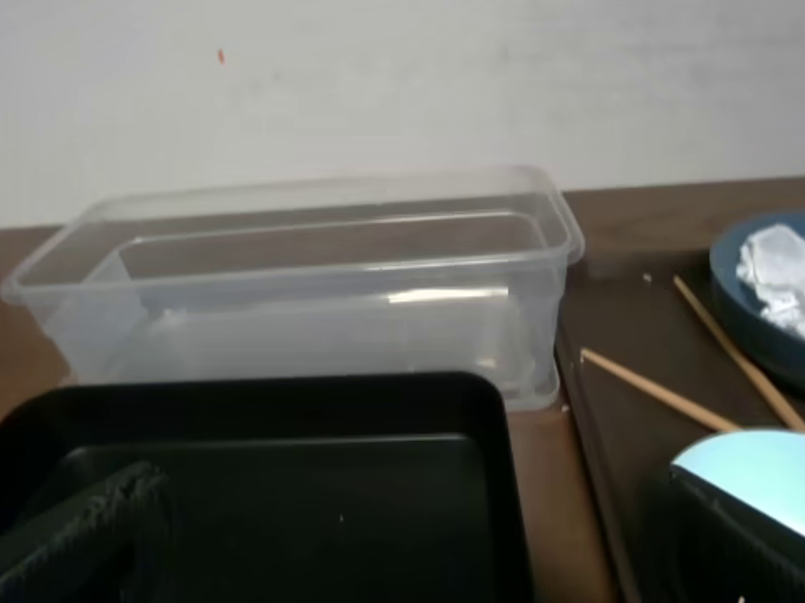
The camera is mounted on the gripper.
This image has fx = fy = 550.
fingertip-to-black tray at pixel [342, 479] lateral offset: left 0.032 metres
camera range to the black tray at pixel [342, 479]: 0.290 metres
